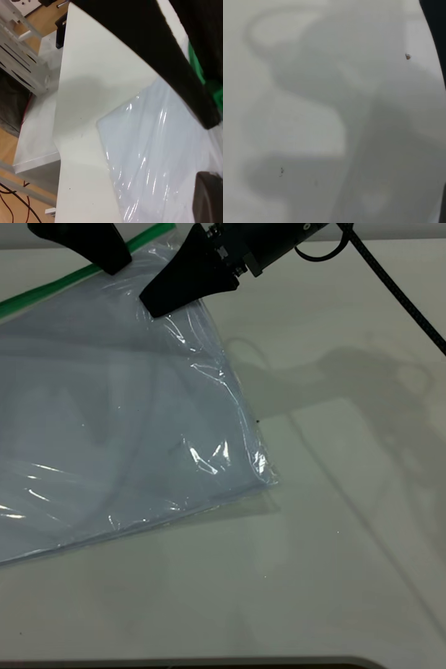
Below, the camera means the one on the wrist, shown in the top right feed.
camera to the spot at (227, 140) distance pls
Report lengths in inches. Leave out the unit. 12.0
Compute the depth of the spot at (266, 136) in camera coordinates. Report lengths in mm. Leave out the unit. 307
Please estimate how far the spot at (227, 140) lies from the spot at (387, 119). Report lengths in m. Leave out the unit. 0.132
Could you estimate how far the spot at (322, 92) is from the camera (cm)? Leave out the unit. 31.3
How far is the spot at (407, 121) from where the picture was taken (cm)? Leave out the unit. 31.6
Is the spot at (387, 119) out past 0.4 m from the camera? No.
